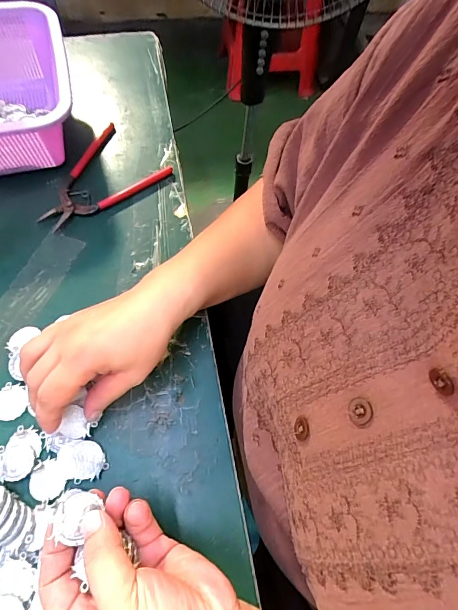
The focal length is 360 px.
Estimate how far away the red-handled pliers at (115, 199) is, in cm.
41.4
